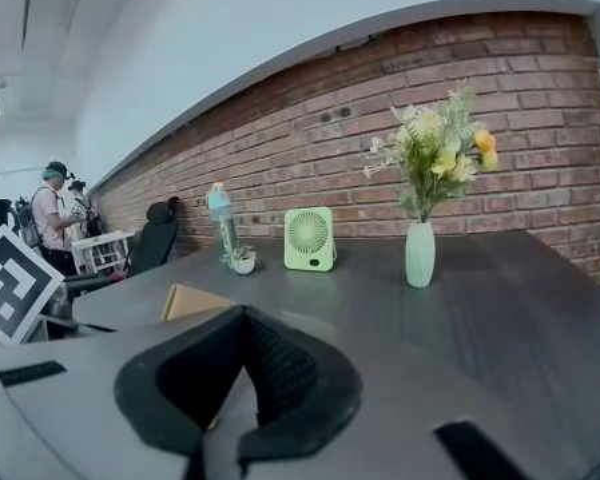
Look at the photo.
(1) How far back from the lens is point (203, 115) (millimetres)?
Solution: 853 mm
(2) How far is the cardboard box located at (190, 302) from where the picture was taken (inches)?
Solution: 7.7 in
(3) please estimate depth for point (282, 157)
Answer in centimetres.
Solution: 76.3 cm
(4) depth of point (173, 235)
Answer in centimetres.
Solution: 92.9 cm
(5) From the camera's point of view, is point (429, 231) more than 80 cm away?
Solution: no
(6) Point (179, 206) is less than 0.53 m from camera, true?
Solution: no
